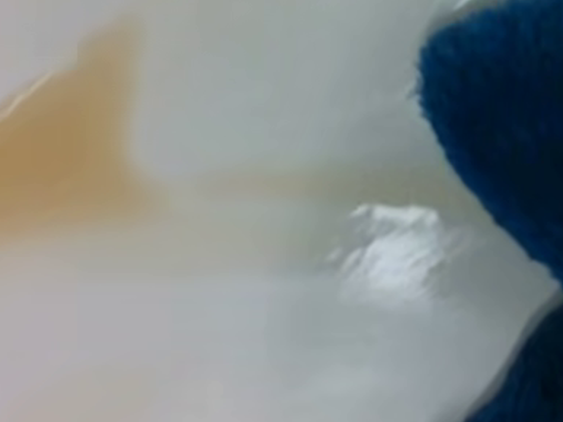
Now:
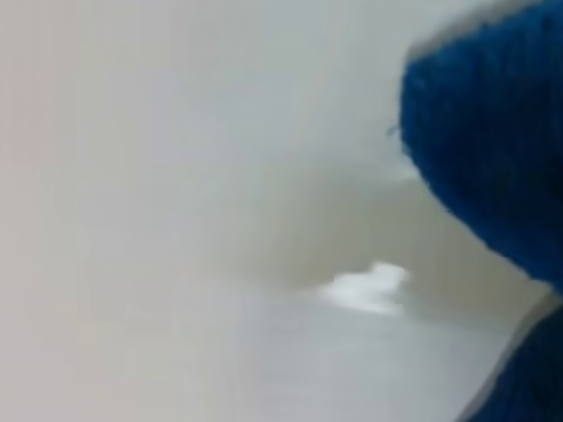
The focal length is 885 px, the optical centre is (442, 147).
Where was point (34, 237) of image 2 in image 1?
out of view
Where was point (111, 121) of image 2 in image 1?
out of view
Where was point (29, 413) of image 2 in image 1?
out of view
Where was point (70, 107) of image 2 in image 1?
out of view
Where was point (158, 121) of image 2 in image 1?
out of view
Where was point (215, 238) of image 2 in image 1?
out of view
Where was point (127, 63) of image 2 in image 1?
out of view
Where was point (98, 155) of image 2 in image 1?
out of view
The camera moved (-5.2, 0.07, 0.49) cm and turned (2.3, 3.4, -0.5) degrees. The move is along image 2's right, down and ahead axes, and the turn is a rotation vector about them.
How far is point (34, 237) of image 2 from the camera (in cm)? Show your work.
Match in image 1: out of view, so can't triangulate
Estimated depth ≈ 12.2 cm
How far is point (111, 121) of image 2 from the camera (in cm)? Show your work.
Match in image 1: out of view, so can't triangulate
Estimated depth ≈ 11.8 cm
